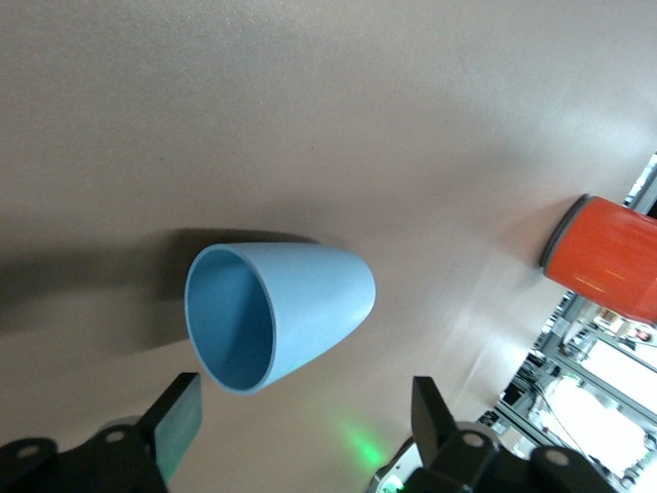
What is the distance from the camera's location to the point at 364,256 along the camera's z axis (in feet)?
1.033

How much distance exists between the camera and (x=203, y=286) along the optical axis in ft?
0.668

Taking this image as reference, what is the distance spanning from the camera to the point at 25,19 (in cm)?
12.3

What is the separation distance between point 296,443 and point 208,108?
0.335 metres

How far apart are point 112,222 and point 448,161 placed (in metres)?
0.258

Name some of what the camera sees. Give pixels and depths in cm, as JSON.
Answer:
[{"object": "cup", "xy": [293, 307], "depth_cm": 17.5}]

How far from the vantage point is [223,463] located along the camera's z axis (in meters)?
0.320

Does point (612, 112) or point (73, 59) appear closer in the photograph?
point (73, 59)

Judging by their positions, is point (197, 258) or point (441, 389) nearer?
point (197, 258)

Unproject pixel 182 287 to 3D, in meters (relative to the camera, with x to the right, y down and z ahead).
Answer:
(-0.079, 0.019, 0.210)

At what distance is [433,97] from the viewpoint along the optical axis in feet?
0.905

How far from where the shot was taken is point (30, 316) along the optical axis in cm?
16.6

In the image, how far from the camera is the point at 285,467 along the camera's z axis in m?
0.405

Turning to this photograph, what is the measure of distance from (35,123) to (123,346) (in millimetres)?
116

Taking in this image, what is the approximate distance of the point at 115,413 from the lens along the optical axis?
22.2cm

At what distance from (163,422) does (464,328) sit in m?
0.527

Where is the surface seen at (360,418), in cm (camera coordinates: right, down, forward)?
(3.5, 20.4, 48.3)

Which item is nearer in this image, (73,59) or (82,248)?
(73,59)
